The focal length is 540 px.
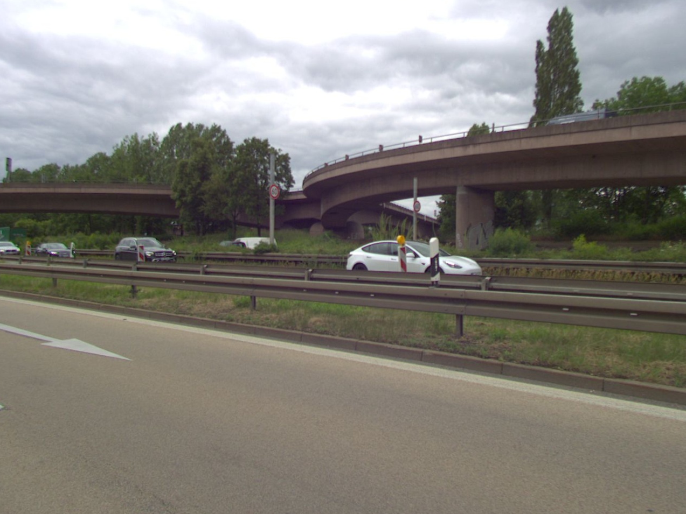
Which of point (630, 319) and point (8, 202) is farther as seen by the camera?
point (8, 202)

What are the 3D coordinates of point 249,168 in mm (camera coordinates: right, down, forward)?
(-9659, -8923, 54965)

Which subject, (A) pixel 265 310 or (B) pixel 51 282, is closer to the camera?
(A) pixel 265 310

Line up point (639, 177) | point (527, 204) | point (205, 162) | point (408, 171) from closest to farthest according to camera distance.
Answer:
point (639, 177), point (408, 171), point (527, 204), point (205, 162)

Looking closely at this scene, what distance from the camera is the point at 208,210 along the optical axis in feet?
202

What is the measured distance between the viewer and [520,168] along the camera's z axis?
112 feet

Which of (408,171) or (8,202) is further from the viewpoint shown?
(8,202)

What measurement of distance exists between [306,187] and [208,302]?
51852mm

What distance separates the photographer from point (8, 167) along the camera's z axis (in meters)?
65.3

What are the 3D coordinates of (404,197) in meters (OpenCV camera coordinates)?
(5.42, -5.13, 47.48)

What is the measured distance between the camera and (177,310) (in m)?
10.2

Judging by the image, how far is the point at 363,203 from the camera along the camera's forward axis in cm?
5340

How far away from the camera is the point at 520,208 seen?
54.1 meters

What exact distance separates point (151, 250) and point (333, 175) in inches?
1077

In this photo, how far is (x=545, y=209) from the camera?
49379 millimetres

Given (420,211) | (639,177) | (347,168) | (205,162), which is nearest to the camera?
(639,177)

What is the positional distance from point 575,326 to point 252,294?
16.5 feet

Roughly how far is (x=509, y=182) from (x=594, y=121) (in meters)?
7.43

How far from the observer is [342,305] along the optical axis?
8.91m

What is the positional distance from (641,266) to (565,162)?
1815 cm

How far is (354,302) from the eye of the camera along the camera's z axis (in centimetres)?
775

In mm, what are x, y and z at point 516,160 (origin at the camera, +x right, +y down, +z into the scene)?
(10946, -5971, 34289)

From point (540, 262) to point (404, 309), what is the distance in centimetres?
1107
